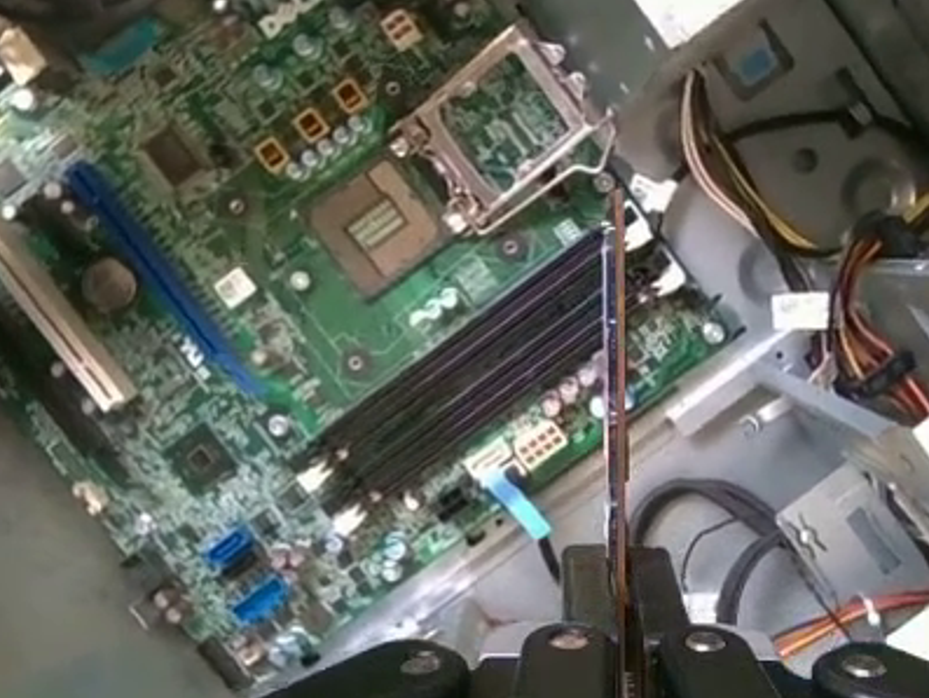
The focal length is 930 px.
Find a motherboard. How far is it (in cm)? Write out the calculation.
Position in the image: (265, 268)
Endpoints: (49, 455), (568, 82)
Span in the image = sqrt((568 - 49)**2 + (455 - 82)**2) = 639 px
Actual span ~ 24.6 cm
Depth = focal length * actual span / span in the image = 930 * 24.6 / 639 = 35.8 cm
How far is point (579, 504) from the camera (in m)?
0.381
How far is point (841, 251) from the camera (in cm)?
34.6
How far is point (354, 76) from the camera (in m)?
0.349
